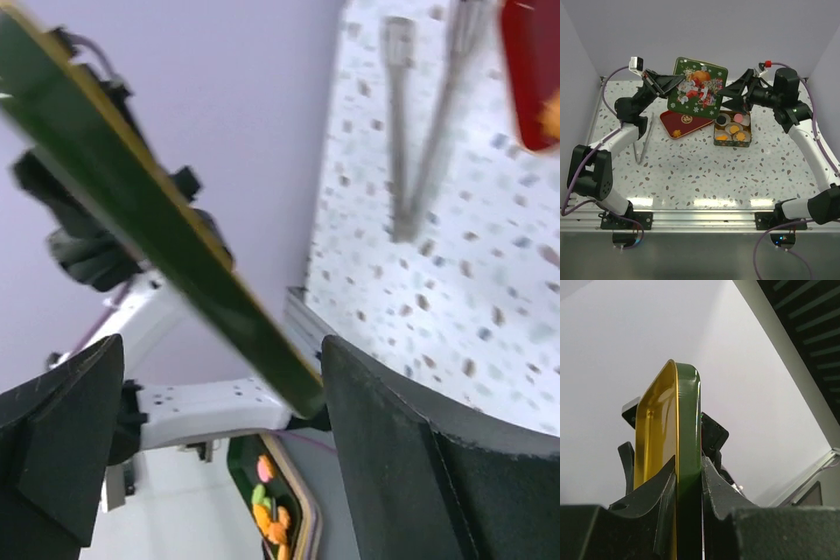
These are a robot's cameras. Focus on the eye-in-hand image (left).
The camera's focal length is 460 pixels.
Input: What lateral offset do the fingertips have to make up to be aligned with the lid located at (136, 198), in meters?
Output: 0.020 meters left
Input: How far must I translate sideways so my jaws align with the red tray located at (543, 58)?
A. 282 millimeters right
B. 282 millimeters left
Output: A
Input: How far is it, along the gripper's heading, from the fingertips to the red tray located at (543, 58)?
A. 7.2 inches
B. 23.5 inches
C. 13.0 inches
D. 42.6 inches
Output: C
